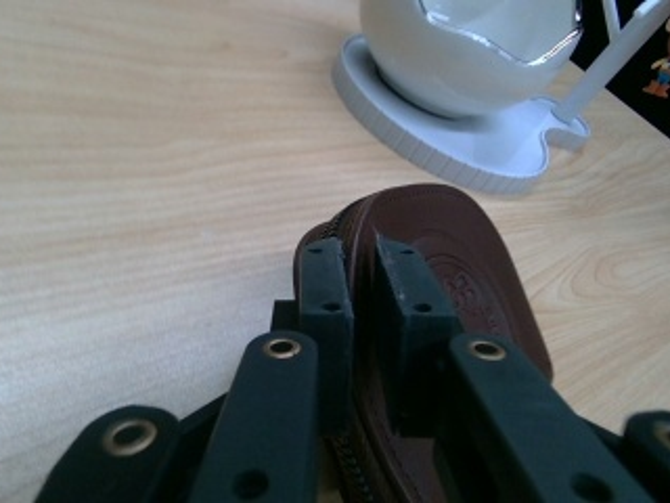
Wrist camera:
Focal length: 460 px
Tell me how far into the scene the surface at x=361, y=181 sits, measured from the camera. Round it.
About 10in
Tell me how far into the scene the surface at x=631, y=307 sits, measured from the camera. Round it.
About 11in
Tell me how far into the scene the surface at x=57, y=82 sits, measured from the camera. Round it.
About 8in
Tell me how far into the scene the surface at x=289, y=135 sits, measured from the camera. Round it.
About 10in
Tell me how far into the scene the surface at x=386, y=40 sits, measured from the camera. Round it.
About 11in
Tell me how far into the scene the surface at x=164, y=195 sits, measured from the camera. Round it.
About 7in
